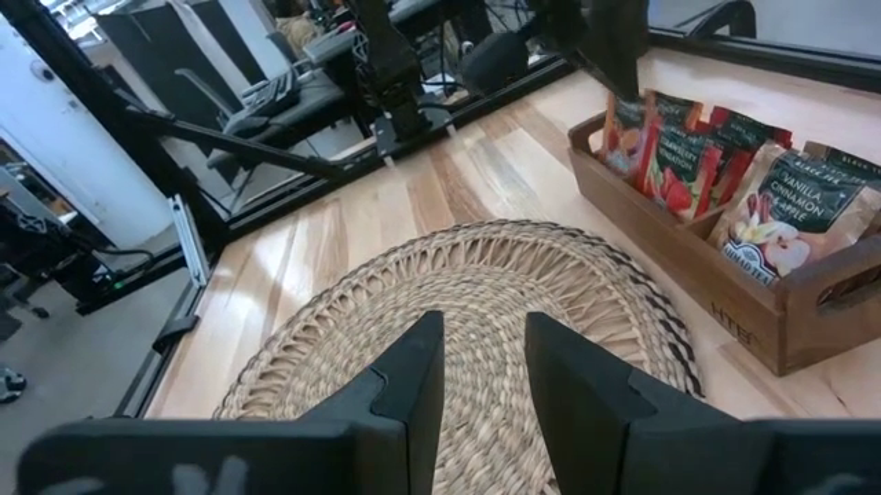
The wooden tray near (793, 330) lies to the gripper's right.
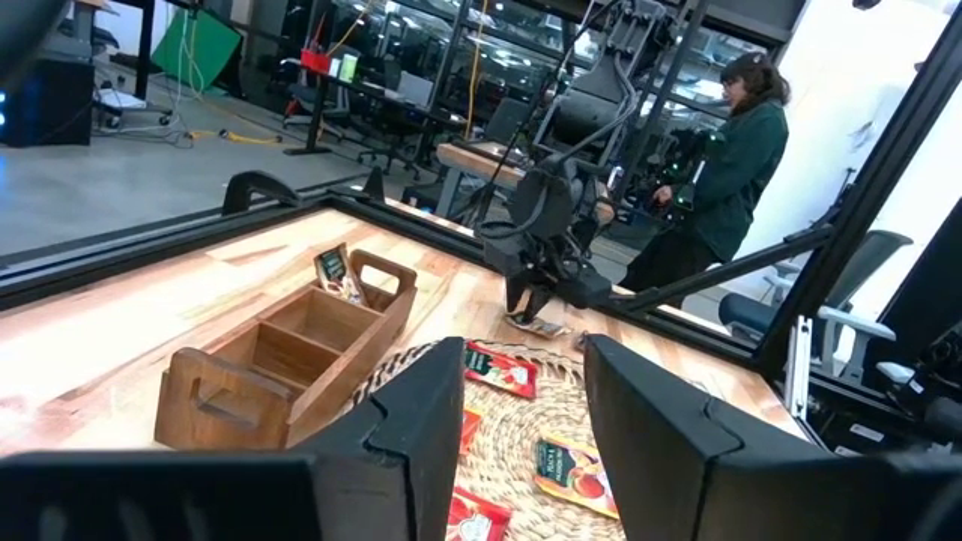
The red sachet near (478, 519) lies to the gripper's left.
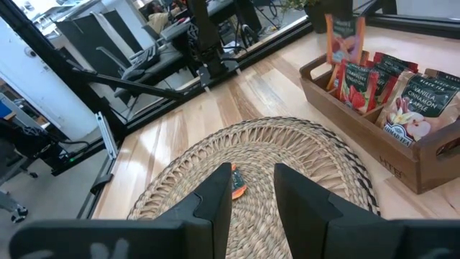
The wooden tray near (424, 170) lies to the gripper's right.
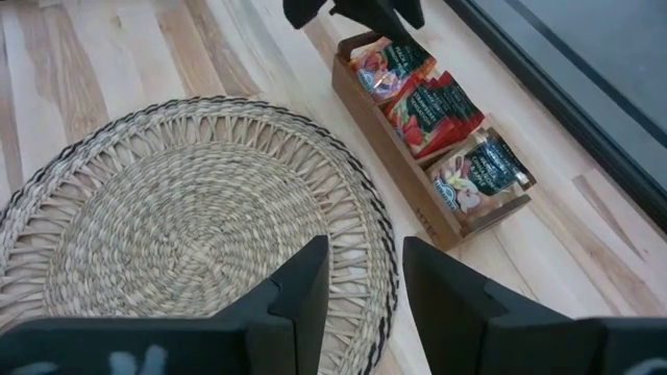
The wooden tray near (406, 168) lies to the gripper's right.
